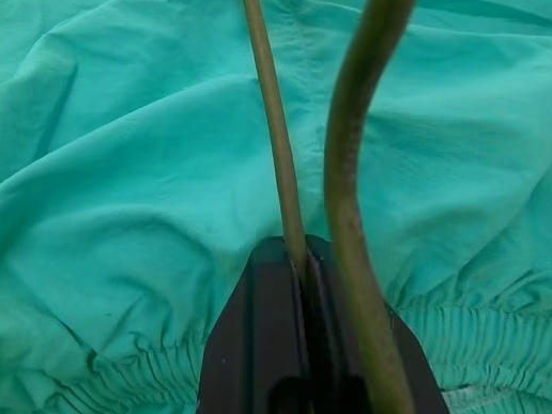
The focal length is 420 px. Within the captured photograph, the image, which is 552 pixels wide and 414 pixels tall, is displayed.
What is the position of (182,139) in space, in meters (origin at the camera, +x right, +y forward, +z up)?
(-0.026, 0.115, 0.019)

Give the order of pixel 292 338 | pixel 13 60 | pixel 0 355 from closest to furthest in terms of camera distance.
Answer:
pixel 292 338 → pixel 0 355 → pixel 13 60

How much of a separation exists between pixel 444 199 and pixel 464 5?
0.083 m

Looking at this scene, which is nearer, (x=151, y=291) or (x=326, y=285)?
(x=326, y=285)

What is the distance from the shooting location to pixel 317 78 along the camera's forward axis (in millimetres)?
127

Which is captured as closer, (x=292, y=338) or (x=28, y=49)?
(x=292, y=338)

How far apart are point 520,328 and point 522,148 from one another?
4.7 centimetres

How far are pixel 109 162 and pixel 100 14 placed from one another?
0.053m

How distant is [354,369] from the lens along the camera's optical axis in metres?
0.061

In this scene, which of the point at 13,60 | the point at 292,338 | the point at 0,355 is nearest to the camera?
the point at 292,338

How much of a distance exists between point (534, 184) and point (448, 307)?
0.041 meters

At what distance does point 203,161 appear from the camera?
11.2 cm

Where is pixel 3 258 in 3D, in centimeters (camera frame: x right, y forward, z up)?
(-7.0, 10.4, -1.3)

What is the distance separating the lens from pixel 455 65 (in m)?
0.134

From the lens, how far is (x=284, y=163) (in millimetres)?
97

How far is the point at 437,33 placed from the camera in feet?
0.452

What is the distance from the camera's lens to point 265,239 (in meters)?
0.090

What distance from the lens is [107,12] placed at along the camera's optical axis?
0.435 ft

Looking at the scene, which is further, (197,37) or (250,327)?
(197,37)

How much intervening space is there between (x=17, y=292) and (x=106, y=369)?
29 millimetres

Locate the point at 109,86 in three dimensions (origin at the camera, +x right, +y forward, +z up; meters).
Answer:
(-0.050, 0.126, 0.037)

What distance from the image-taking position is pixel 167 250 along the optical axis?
102 millimetres

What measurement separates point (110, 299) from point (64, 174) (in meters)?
0.037
